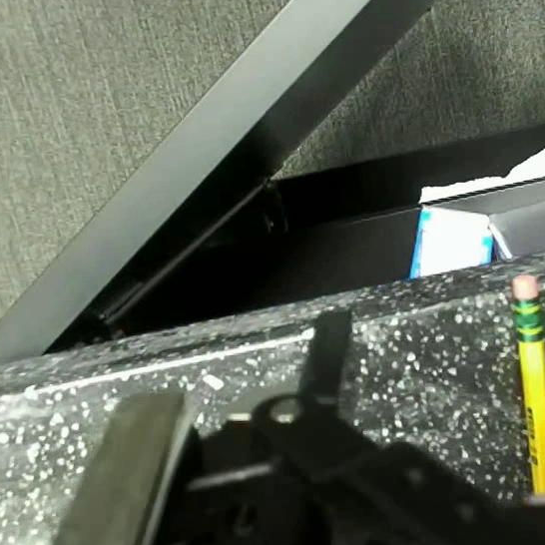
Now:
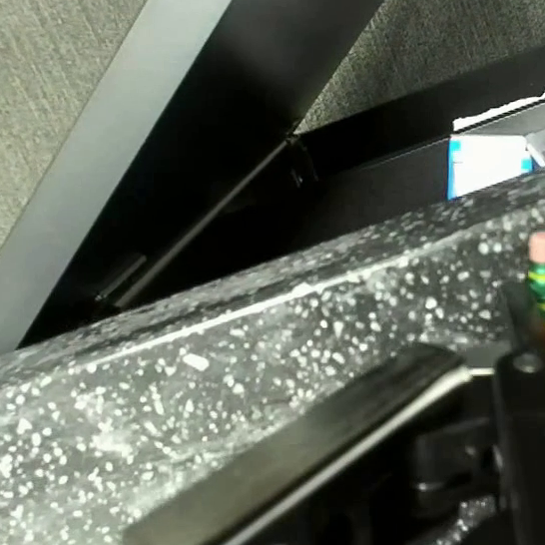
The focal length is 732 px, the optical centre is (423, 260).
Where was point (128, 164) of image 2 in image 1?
[170, 210]
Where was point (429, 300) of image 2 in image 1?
[410, 355]
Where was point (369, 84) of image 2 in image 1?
[346, 141]
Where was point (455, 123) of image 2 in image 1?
[424, 191]
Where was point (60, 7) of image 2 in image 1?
[59, 28]
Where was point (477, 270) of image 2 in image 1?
[451, 335]
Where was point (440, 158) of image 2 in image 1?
[410, 225]
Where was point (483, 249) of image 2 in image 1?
[458, 319]
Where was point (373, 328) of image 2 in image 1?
[362, 372]
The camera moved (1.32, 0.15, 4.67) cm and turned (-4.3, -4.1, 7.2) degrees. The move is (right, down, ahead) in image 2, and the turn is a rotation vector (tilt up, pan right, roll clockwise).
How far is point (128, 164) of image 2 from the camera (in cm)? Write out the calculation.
In image 1: (170, 210)
Lens distortion: small
Corrected for the turn = (170, 210) rotated by (4.3, 4.1, -7.2) degrees = (218, 185)
Parallax in x = 218 − 128 = 90 px
Pixels from centre = 218 − 423 = -205 px
Depth = (focal length × move right − pixels from centre × move ahead) / parallax = (732 × 1.32 − (-205) × 4.67) / 90 = (966.24 − (-957.35)) / 90 = 1923.59 / 90 = 21.4 cm
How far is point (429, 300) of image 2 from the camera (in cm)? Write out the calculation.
In image 1: (410, 355)
Lens distortion: small
Corrected for the turn = (410, 355) rotated by (4.3, 4.1, -7.2) degrees = (471, 297)
Parallax in x = 471 − 429 = 42 px
Pixels from centre = 471 − 423 = 48 px
Depth = (focal length × move right − pixels from centre × move ahead) / parallax = (732 × 1.32 − 48 × 4.67) / 42 = (966.24 − 224.16) / 42 = 742.08 / 42 = 17.7 cm
